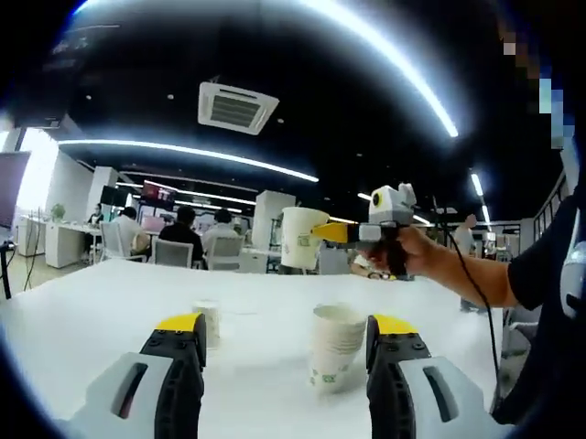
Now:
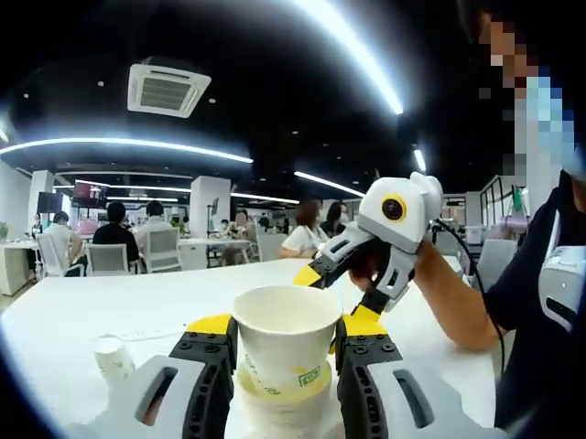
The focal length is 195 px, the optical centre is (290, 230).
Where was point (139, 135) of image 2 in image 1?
[208, 147]
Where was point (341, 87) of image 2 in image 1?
[400, 111]
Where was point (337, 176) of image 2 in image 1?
hidden
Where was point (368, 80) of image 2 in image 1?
[423, 103]
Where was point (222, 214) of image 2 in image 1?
hidden
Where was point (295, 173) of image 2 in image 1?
[358, 194]
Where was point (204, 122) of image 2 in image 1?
[272, 140]
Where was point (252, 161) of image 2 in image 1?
[317, 180]
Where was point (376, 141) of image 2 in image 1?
[435, 165]
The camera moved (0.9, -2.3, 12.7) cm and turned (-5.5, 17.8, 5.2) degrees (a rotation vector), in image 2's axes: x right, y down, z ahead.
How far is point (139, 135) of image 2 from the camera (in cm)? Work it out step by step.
In image 1: (208, 147)
Lens distortion: too large to triangulate
Estimated depth: about 241.9 cm
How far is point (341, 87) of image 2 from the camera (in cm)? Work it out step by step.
In image 1: (400, 111)
Lens distortion: too large to triangulate
Estimated depth: about 185.7 cm
